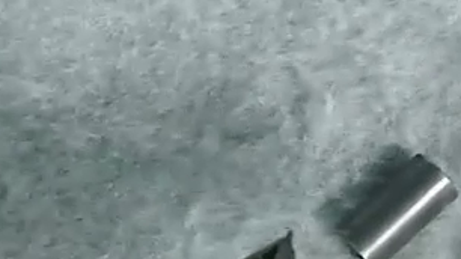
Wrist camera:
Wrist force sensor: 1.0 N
Q1. Can you estimate how wide the small grey sleeve at (396, 210) actually is?
A1. 1.6 centimeters

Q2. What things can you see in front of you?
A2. A shiny metal cylinder on a mottled grey-green surface, with a dark pointed tip at the bottom edge.

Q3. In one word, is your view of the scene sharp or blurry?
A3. Blurry

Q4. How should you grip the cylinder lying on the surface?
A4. Close your jaws gently but firmly across its curved sides, since it could roll or slip.

Q5. In this picture, how far from the camera is the small grey sleeve at (396, 210)?
A5. 19.3 centimeters

Q6. Determine the length of the small grey sleeve at (396, 210).
A6. 3.4 centimeters

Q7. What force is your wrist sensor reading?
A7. 1.0 N

